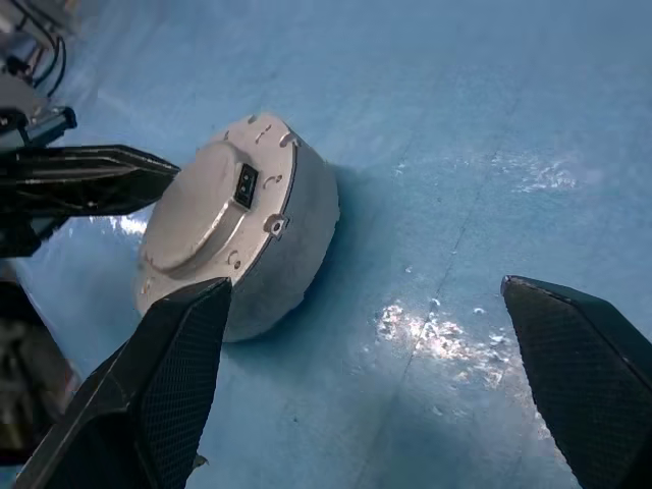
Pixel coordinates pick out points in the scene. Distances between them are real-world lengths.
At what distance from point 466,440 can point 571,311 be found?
0.071m

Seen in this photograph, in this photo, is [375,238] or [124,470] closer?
[124,470]

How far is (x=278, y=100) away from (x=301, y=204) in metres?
0.131

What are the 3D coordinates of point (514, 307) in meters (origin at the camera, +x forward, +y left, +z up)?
(0.094, -0.046, -0.015)

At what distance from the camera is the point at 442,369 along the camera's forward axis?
0.138 meters

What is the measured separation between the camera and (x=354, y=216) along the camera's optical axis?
186 millimetres

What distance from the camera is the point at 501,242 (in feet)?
0.462

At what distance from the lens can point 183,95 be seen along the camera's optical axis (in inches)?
13.85

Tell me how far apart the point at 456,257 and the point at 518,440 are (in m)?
0.062

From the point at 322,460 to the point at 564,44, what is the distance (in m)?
0.185

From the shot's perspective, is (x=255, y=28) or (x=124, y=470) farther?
(x=255, y=28)

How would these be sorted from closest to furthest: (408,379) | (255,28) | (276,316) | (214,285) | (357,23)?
1. (214,285)
2. (408,379)
3. (276,316)
4. (357,23)
5. (255,28)

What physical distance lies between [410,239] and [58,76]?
2.452ft

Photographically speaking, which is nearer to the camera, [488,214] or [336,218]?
[488,214]

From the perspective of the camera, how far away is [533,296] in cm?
8.8

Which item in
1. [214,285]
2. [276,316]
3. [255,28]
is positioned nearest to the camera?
[214,285]

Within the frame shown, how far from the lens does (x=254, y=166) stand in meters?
0.172

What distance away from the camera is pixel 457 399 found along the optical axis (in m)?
0.132

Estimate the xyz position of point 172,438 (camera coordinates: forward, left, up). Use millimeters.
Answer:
(68, 25, -33)

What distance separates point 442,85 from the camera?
18.5 centimetres

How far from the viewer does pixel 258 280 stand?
15.5 centimetres

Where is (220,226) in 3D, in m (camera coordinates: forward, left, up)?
(0.159, 0.039, 0.007)

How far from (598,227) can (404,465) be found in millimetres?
99
